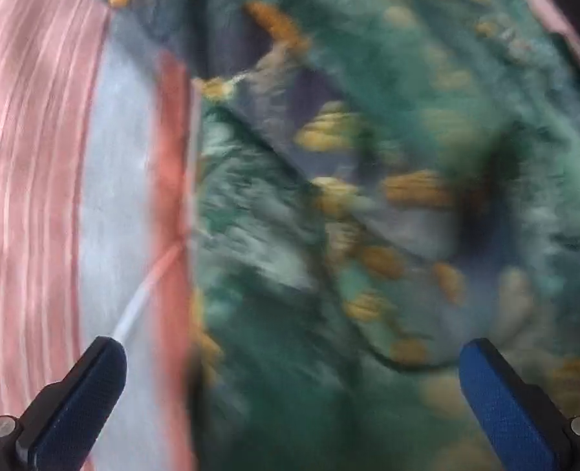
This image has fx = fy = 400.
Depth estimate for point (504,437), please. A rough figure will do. 7 centimeters
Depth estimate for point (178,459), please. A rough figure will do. 12 centimeters
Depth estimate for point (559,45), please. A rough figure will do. 44 centimeters
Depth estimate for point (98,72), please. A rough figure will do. 15 centimeters
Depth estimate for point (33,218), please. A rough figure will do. 12 centimeters
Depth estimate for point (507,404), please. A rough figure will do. 8 centimeters
